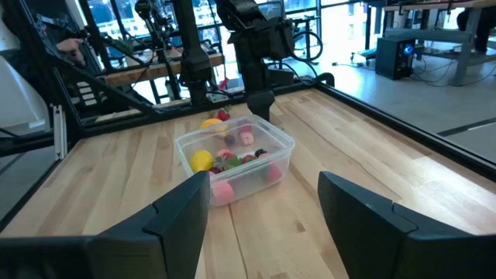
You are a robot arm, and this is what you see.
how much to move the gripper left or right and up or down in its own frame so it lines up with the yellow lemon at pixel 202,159 8.7 centimeters left, 12.7 centimeters down
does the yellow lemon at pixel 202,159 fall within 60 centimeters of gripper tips Yes
